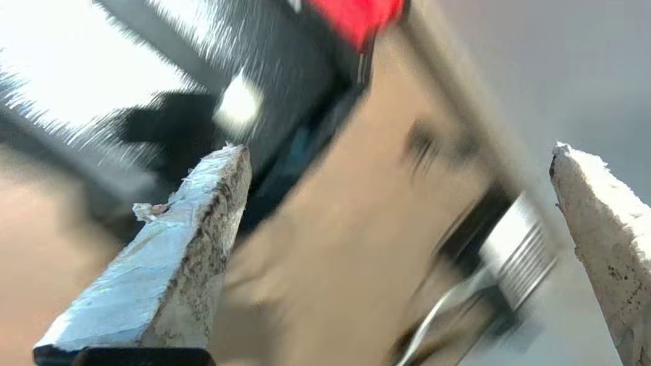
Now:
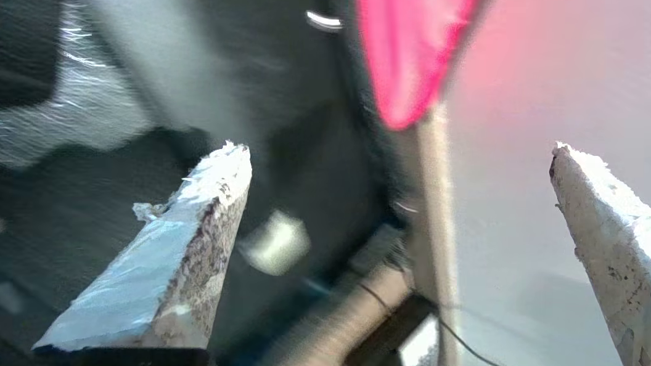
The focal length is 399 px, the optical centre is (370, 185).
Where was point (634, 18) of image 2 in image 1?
out of view
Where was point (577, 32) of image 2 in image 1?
out of view
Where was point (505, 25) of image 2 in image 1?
out of view
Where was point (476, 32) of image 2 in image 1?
out of view
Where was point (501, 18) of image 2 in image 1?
out of view
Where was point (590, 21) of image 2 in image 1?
out of view
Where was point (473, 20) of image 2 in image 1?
out of view
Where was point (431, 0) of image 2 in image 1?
out of view
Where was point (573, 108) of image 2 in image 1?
out of view
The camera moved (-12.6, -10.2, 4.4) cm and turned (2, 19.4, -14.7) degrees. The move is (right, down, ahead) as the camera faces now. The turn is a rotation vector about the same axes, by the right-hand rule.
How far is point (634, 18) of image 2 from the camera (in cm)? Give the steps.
Same point in image 1: out of view, so can't triangulate
Estimated depth ≈ 24.8 cm
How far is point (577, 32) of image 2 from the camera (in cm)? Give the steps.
Same point in image 1: out of view, so can't triangulate
Estimated depth ≈ 27.6 cm
